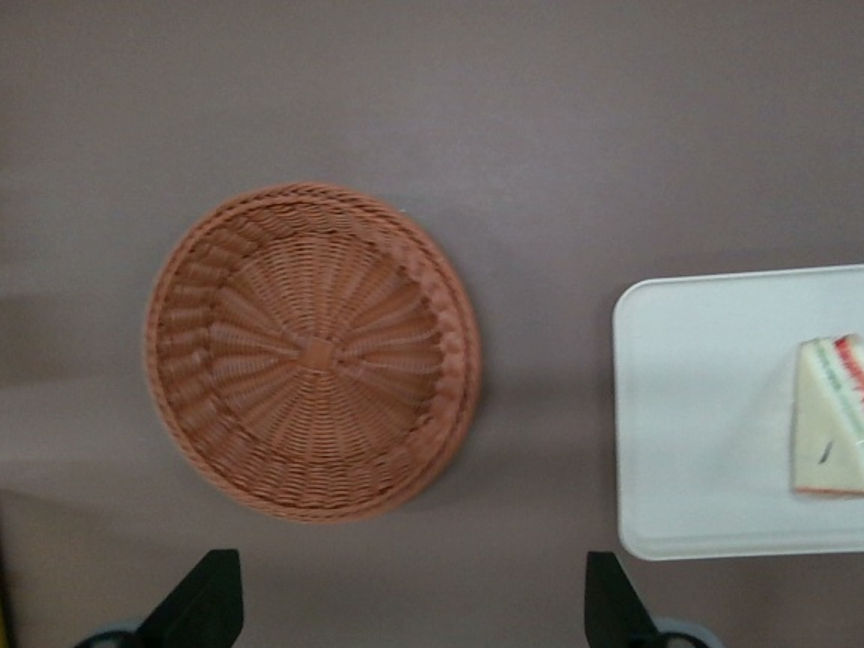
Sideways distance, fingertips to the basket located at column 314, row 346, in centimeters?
12 cm left
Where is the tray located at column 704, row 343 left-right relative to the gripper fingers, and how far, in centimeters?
23 cm right
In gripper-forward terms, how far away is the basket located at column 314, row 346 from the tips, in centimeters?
38 cm
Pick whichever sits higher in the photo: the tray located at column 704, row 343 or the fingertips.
the tray located at column 704, row 343
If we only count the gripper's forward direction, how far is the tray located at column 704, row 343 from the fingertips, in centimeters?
37 cm
